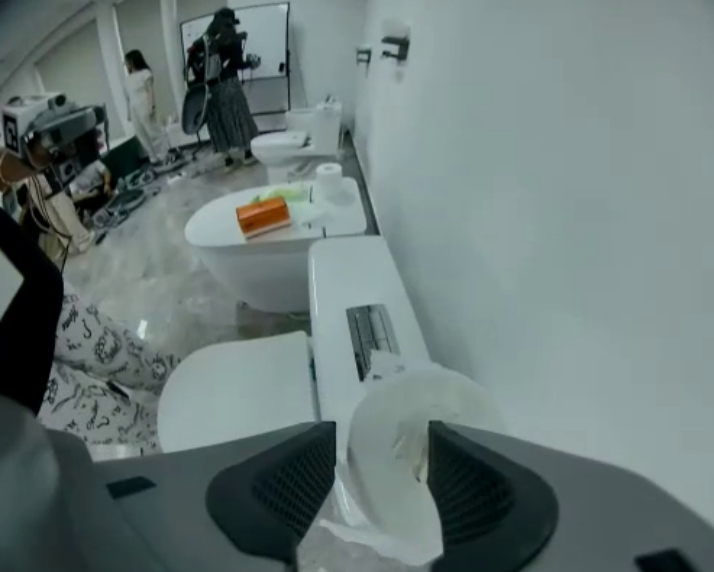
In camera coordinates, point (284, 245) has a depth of 679 millimetres.
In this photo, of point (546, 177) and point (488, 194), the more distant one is point (488, 194).
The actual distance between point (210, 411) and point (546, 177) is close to 783 millimetres.
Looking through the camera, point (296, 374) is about 460 millimetres away.
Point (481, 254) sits 435 millimetres from the camera.
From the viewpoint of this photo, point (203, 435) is 368 millimetres away.
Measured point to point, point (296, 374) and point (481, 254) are 490 millimetres apart.
